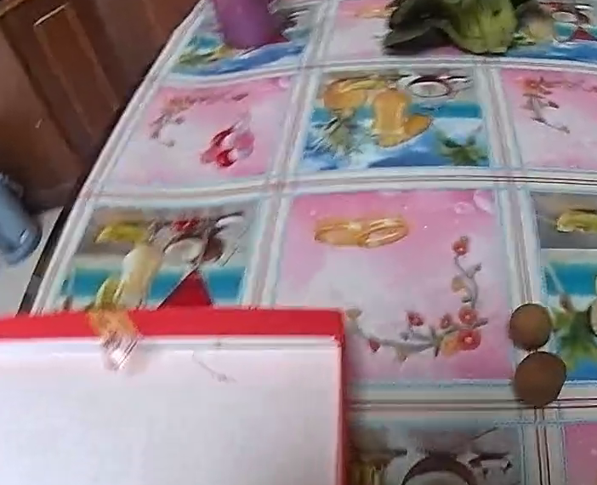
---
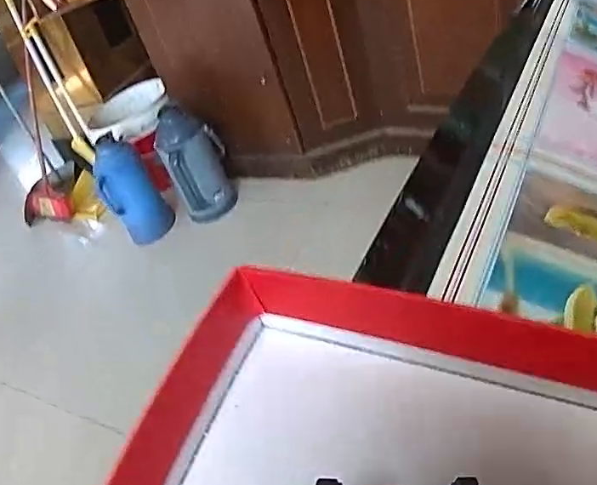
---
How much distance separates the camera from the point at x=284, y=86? 138.6 cm
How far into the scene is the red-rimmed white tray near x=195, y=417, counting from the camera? 15.4 cm
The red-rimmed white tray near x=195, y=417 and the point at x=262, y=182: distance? 152.2 cm
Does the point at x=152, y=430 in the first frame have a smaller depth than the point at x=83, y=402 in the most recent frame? yes
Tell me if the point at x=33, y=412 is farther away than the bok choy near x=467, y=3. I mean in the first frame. no
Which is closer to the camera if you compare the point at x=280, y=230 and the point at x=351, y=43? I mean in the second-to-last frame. the point at x=280, y=230
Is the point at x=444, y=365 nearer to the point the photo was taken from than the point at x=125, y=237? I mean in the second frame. yes
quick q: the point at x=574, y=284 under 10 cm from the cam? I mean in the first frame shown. no
